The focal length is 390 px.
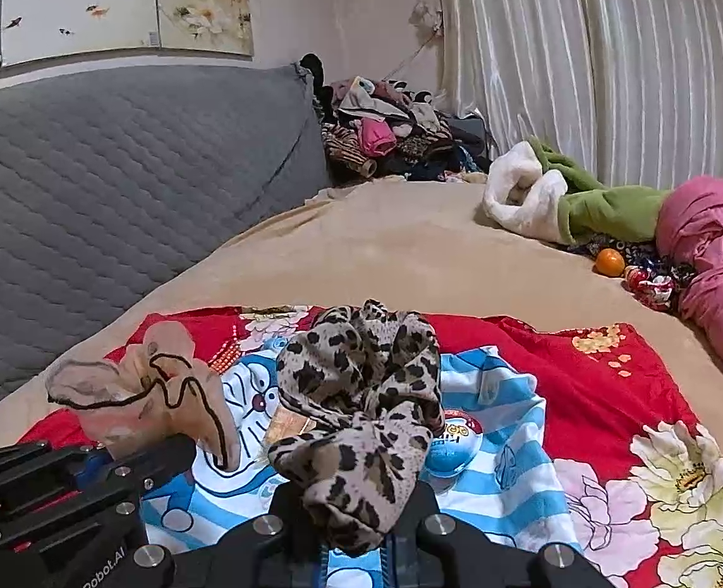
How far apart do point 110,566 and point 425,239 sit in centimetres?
85.6

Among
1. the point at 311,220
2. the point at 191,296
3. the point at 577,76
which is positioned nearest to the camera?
the point at 191,296

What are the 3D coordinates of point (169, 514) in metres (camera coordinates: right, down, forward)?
(-0.157, 0.172, 0.248)

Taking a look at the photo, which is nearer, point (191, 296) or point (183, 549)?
point (183, 549)

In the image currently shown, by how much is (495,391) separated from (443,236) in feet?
1.995

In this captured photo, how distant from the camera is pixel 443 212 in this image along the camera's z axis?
3.540 feet

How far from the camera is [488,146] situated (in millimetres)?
2101

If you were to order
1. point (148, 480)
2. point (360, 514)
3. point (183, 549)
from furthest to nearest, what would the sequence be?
1. point (183, 549)
2. point (148, 480)
3. point (360, 514)

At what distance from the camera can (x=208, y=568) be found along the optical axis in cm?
5.9

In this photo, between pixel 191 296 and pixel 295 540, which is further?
pixel 191 296

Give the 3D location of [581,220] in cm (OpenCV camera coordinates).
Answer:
(47.3, -17.4, 73.7)

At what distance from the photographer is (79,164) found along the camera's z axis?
0.632 metres

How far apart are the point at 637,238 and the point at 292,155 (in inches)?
46.76

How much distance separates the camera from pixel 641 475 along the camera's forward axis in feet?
0.844

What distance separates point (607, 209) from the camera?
2.215ft

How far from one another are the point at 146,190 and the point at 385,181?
98.0cm

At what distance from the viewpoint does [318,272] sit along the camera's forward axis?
72.6 cm

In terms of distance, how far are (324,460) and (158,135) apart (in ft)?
3.346

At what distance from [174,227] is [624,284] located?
1.012 metres

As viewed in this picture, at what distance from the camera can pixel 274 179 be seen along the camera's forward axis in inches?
50.72

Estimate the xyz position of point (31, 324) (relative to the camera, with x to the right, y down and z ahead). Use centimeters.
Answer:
(-60.4, 2.9, 52.2)

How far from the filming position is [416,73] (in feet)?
7.237

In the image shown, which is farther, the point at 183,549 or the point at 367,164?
the point at 367,164
